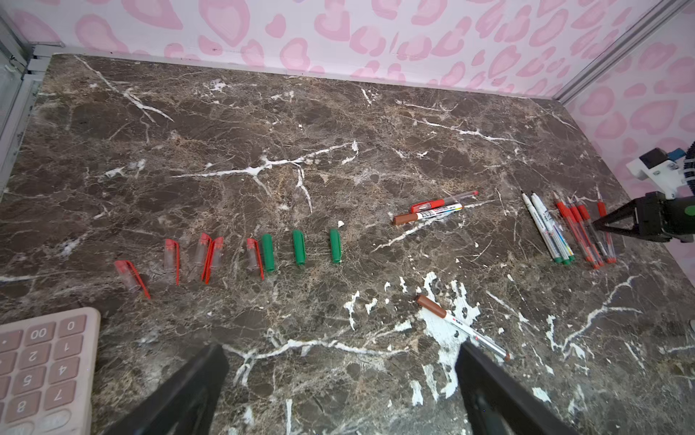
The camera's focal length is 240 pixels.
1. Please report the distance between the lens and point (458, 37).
19.8in
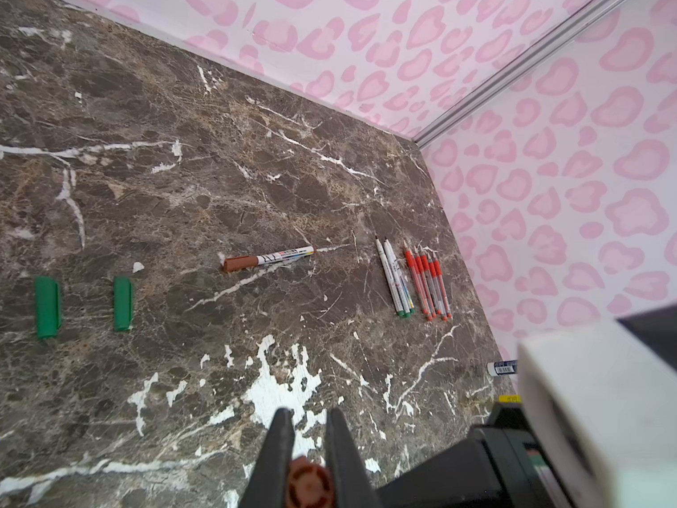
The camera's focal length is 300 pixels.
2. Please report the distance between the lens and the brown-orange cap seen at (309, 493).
2.7in
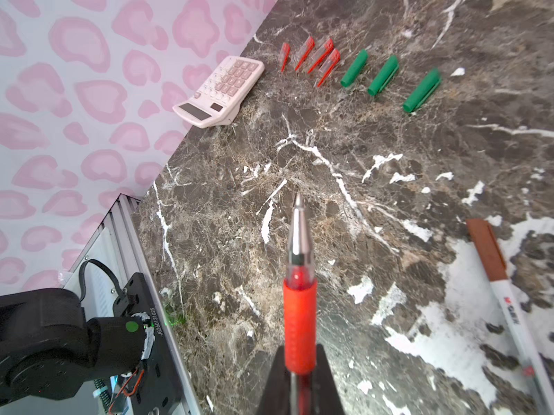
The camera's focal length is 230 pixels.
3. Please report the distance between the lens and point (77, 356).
9.7in
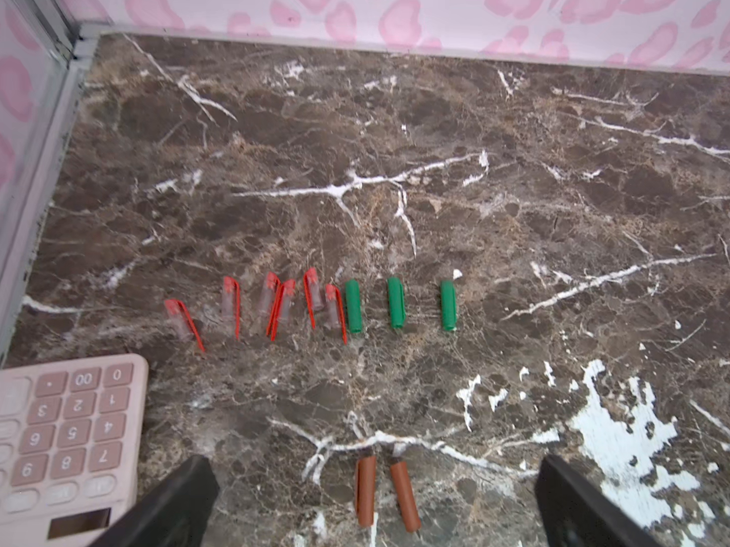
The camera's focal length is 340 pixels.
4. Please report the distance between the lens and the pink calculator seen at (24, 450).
8.7in
